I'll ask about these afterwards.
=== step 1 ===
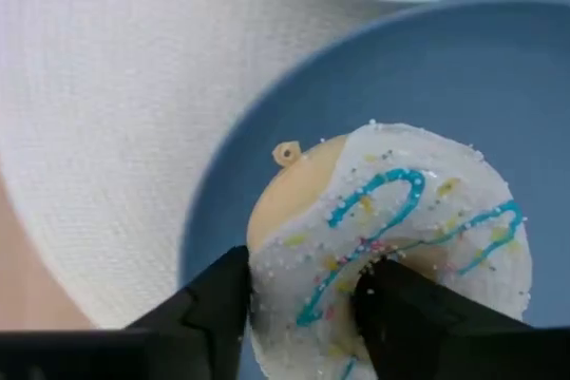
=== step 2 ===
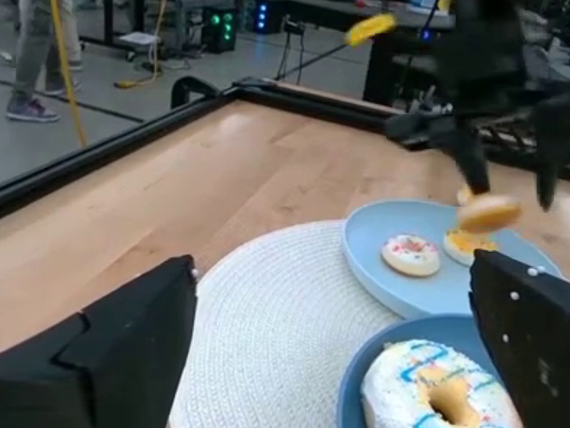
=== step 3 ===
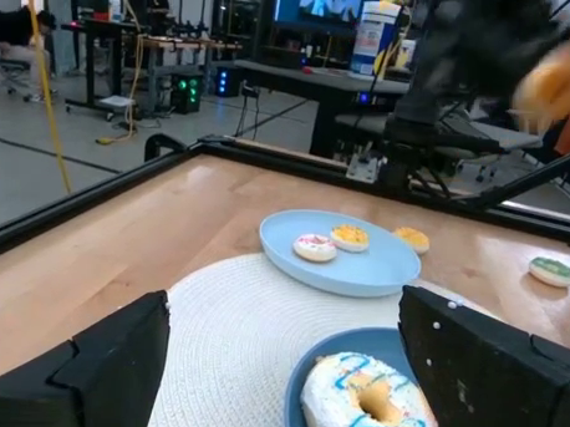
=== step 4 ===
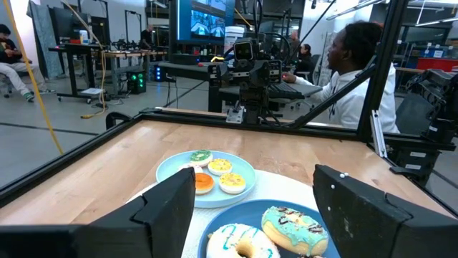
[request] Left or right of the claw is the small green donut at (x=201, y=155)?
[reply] Left
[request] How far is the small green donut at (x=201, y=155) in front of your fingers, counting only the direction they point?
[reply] 353 mm
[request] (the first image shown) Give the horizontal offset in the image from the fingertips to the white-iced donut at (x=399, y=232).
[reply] 22 mm right
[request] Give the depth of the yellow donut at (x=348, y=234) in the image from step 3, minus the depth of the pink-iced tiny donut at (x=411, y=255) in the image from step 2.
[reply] 101 mm
